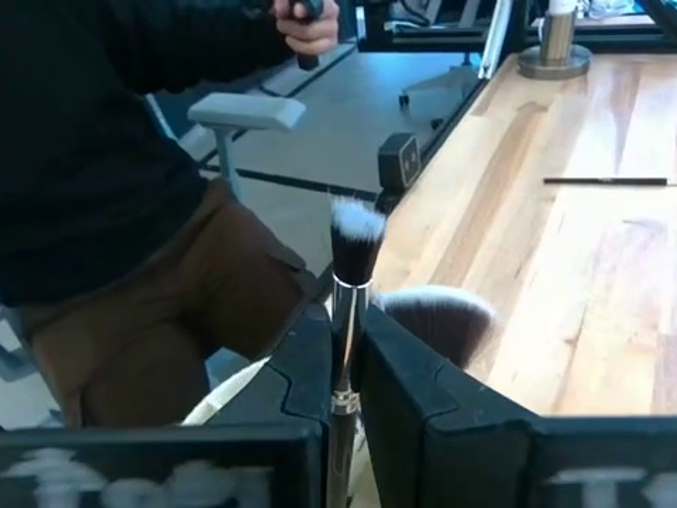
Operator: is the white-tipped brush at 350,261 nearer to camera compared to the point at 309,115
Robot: Yes
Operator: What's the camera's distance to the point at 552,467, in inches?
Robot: It's about 1.5 inches away.
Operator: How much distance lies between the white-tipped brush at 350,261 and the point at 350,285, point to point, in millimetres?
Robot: Best guess: 7 millimetres.
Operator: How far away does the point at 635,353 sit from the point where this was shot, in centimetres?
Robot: Roughly 31.9 centimetres.
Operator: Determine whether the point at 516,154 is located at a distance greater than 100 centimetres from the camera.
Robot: No
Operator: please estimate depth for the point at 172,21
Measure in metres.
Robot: Around 0.627 metres.
